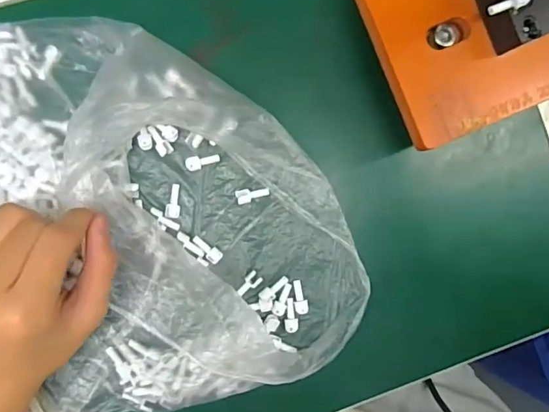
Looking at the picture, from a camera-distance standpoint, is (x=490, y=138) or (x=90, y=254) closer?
(x=90, y=254)

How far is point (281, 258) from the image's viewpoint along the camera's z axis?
0.333 m

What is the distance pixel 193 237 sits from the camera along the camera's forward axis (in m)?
0.319

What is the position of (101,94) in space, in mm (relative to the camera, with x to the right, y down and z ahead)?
(-102, -66, 264)

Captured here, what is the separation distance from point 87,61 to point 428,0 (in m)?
0.231

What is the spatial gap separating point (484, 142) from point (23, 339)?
13.24 inches

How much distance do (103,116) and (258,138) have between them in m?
0.104

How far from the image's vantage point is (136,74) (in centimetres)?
30.3

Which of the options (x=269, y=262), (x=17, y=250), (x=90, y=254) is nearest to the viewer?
(x=17, y=250)

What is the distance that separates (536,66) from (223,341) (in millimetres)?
276

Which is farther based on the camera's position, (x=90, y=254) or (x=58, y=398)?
(x=58, y=398)

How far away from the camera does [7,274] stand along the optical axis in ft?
0.718

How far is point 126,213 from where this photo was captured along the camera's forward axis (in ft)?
0.970

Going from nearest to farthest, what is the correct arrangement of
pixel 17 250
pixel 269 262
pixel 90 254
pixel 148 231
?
1. pixel 17 250
2. pixel 90 254
3. pixel 148 231
4. pixel 269 262

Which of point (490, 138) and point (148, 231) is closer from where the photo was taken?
point (148, 231)

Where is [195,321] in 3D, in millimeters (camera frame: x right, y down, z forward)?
(-54, 77, 307)

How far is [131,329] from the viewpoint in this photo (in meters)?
0.316

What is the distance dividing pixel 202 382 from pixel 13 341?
14.1 cm

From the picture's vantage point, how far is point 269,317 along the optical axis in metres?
0.328

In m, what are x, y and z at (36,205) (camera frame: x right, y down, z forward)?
(-0.158, 0.000, 0.296)

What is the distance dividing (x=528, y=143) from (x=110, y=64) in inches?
12.38

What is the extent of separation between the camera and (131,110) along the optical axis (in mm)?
260

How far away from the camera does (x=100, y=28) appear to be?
296 millimetres
